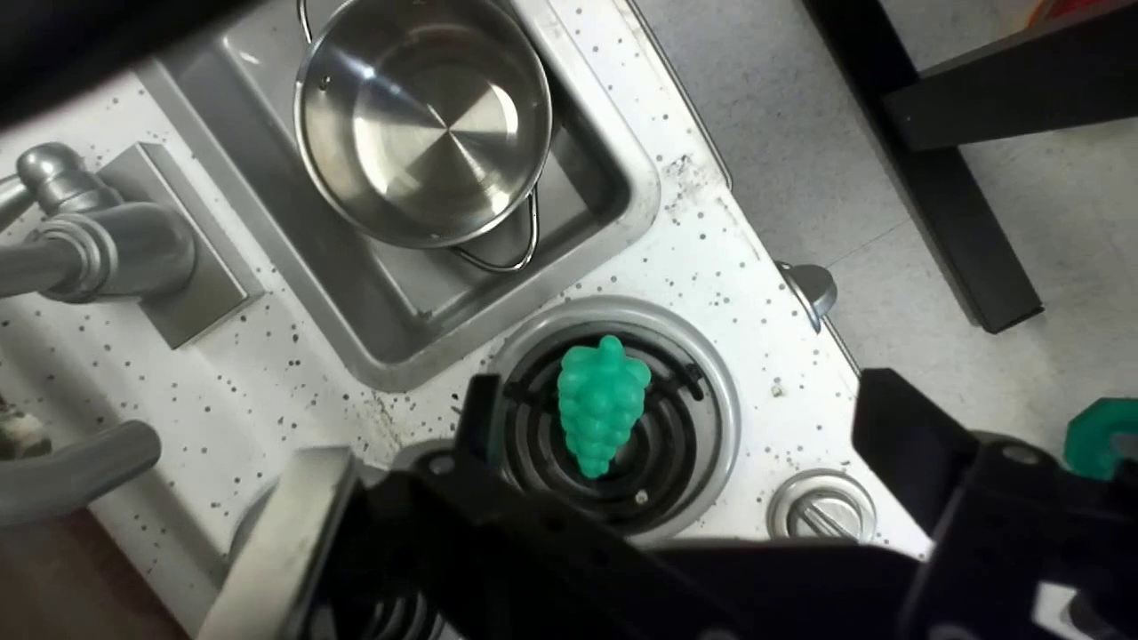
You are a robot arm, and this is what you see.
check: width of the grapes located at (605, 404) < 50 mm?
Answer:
yes
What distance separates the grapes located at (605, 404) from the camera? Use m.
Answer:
roughly 0.268 m
